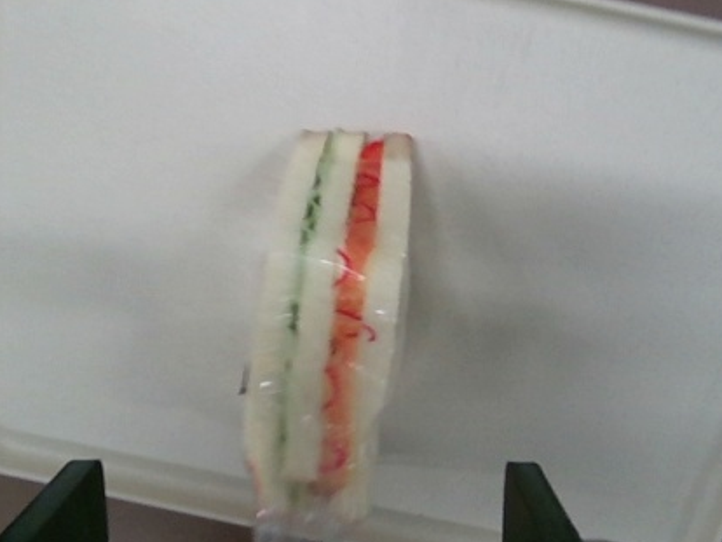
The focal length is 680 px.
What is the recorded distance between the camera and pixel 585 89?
265mm

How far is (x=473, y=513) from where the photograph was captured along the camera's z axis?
0.34 m

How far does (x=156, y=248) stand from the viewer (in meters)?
0.30

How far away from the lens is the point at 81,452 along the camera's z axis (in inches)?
13.44

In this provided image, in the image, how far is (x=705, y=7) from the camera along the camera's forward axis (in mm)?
252

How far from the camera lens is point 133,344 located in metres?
0.32

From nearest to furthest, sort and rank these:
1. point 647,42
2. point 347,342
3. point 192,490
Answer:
1. point 347,342
2. point 647,42
3. point 192,490

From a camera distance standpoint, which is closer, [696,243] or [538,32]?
[538,32]

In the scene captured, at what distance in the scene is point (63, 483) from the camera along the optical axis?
134 mm

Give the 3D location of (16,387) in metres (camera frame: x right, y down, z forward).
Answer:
(-0.169, 0.057, 0.331)

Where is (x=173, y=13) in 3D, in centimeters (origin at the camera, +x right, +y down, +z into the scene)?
(-7.5, -10.3, 26.7)

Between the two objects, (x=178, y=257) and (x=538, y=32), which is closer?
(x=538, y=32)

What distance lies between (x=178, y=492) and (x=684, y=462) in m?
0.24

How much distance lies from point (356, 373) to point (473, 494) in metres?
0.15

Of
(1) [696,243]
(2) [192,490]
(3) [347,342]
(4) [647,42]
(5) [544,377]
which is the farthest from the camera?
(2) [192,490]

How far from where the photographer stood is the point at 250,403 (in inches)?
8.63

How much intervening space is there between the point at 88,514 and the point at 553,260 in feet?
0.69

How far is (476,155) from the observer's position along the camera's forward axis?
27.7 centimetres

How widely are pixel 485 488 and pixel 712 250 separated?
151 millimetres

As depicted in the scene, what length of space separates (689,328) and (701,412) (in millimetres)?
43

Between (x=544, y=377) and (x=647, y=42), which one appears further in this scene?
(x=544, y=377)

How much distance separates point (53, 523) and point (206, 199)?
0.609 feet

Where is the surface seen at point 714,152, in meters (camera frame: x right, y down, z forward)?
(0.142, -0.048, 0.269)
